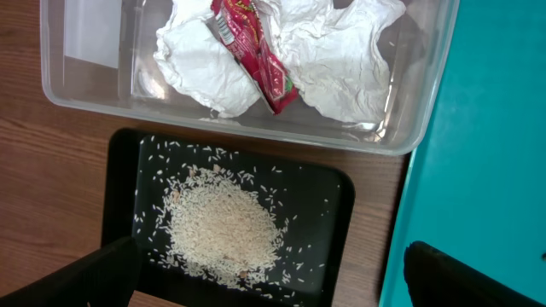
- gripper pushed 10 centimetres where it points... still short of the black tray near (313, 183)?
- yes
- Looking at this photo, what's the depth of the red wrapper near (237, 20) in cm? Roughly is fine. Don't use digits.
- twenty-seven centimetres
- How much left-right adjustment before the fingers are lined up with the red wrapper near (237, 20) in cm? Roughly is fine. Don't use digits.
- left three centimetres
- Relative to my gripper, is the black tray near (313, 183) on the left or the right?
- right
